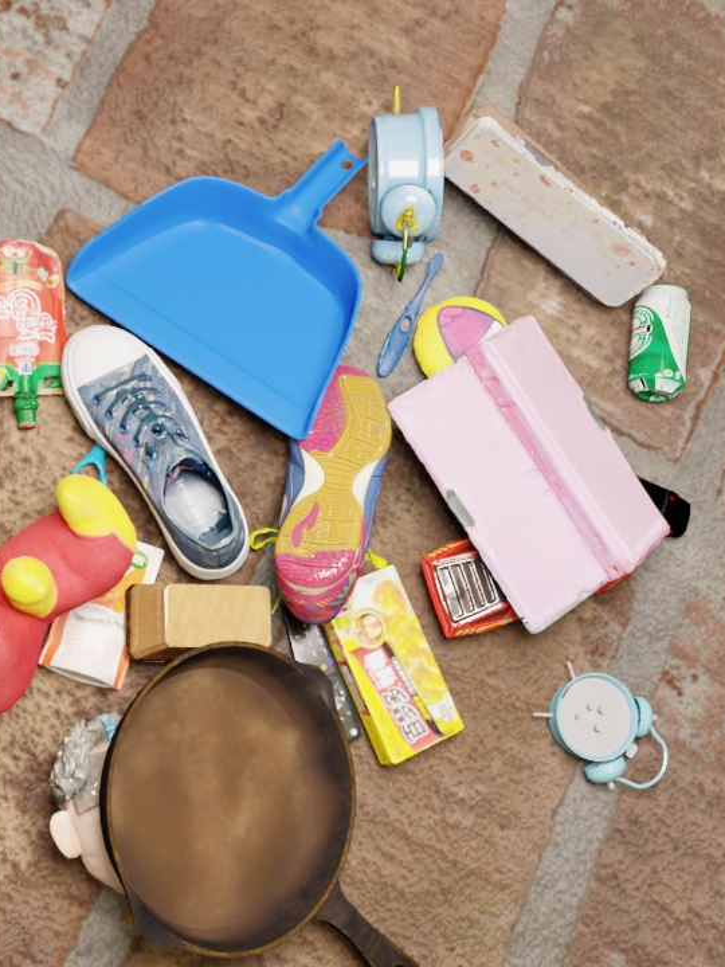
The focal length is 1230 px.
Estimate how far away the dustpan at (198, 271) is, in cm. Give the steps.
Edges: (307, 170), (306, 436)
Real size across the view ≈ 22.8 cm
Apparent size = √((307 - 306)² + (436 - 170)²) = 266 px
Depth = focal length × real size / apparent size = 1230 × 22.8 / 266 = 105.4 cm
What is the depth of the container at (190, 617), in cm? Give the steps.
Edges: (127, 622), (272, 615)
Real size across the view ≈ 11.6 cm
Apparent size = √((272 - 127)² + (622 - 615)²) = 145 px
Depth = focal length × real size / apparent size = 1230 × 11.6 / 145 = 98.4 cm
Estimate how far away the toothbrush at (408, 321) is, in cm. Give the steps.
Edges: (435, 253), (383, 377)
Real size across the view ≈ 12.2 cm
Apparent size = √((435 - 383)² + (377 - 253)²) = 134 px
Depth = focal length × real size / apparent size = 1230 × 12.2 / 134 = 112.0 cm
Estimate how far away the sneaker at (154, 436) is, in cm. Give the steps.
Edges: (77, 331), (243, 564)
Real size across the view ≈ 22.9 cm
Apparent size = √((243 - 77)² + (564 - 331)²) = 286 px
Depth = focal length × real size / apparent size = 1230 × 22.9 / 286 = 98.5 cm
